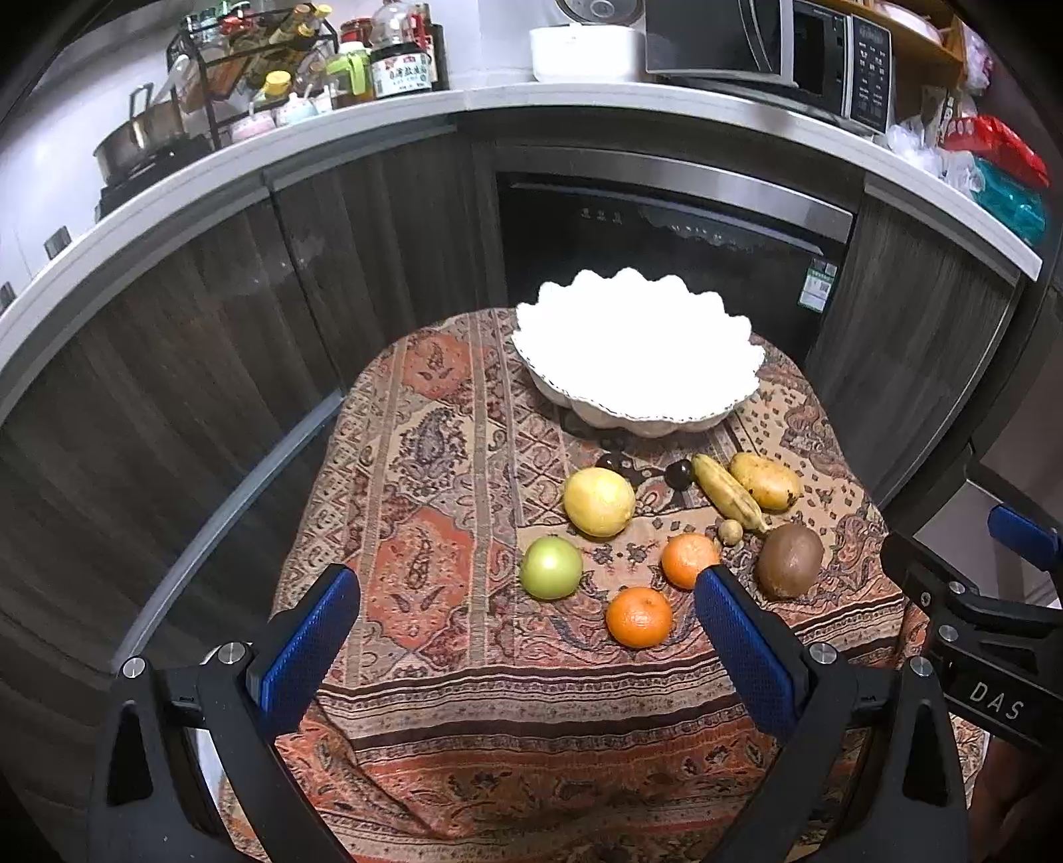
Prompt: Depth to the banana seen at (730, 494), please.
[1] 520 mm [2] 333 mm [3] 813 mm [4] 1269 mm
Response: 2

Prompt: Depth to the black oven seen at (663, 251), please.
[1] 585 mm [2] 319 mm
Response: 1

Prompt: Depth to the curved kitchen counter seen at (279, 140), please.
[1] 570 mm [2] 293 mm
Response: 2

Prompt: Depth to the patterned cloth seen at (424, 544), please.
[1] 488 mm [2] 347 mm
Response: 2

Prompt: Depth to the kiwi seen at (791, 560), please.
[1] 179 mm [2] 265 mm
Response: 2

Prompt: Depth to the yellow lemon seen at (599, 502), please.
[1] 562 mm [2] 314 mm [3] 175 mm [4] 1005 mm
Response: 2

